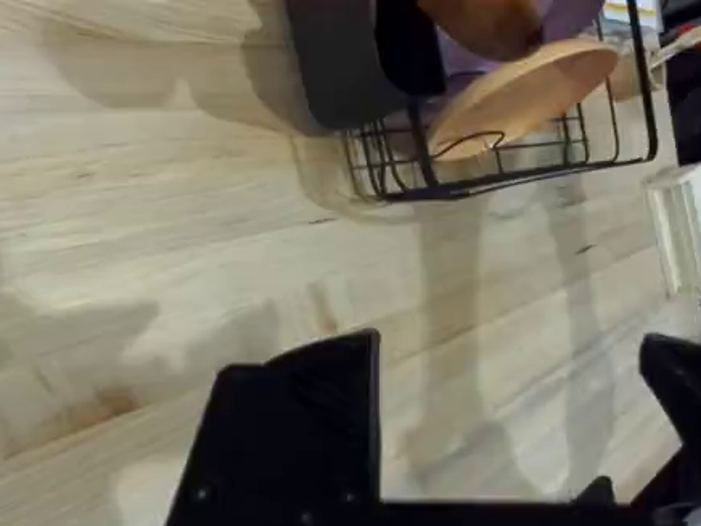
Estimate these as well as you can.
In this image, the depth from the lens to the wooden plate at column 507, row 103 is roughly 53.2 centimeters.
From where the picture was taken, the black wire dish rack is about 52.3 centimeters away.
